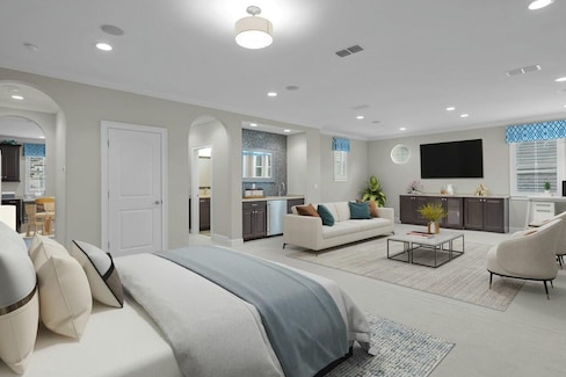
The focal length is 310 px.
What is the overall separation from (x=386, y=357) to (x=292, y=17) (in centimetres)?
277

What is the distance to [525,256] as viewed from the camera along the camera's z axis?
10.8 ft

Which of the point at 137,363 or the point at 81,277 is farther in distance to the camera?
the point at 81,277

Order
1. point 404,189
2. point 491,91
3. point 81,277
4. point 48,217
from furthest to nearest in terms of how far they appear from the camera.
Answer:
point 404,189 → point 48,217 → point 491,91 → point 81,277

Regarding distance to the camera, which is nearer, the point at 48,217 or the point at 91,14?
the point at 91,14

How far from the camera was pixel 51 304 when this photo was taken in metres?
1.40

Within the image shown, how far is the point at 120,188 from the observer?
14.8 feet

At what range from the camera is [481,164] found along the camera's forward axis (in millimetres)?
7720

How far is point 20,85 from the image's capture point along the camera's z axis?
13.5ft

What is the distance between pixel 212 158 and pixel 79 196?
2767 millimetres

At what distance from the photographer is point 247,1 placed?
2424mm

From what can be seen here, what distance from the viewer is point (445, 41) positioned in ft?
10.2

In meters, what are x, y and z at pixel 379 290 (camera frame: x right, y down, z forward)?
(1.09, 1.15, 3.55)

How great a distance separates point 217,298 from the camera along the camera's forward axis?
1717mm

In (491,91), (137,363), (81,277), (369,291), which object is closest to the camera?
(137,363)

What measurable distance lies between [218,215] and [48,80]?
11.6 feet

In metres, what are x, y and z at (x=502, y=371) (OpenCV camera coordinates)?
(1.43, 1.19, 2.06)

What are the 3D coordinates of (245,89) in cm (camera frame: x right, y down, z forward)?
(-58, -152, 476)

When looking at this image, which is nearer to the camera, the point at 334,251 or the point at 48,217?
the point at 334,251

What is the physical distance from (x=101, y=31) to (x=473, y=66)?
4.15 m

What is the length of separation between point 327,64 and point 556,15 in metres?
2.09

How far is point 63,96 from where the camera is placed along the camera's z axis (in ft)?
13.1

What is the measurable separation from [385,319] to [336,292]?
101 centimetres
